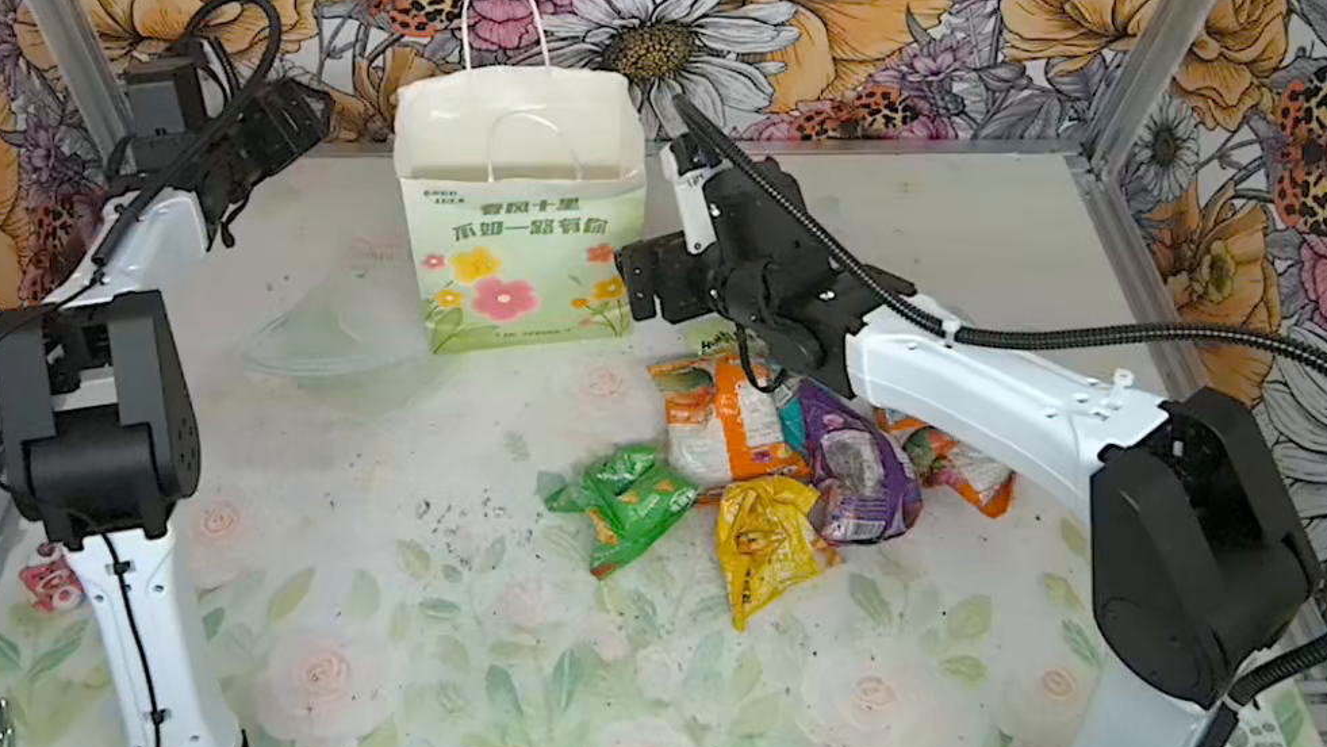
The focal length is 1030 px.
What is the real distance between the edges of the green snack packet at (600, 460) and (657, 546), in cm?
9.2
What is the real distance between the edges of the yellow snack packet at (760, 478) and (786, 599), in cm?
9.9
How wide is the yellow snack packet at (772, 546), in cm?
8.9
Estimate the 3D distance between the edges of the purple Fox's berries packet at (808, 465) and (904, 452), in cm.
8.5
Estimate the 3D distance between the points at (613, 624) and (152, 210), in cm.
50.4
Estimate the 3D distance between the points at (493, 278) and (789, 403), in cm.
29.8
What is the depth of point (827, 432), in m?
0.91
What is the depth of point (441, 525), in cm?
93.4
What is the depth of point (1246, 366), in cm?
102.5
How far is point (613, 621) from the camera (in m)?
0.88
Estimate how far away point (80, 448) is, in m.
0.58
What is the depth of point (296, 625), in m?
0.88
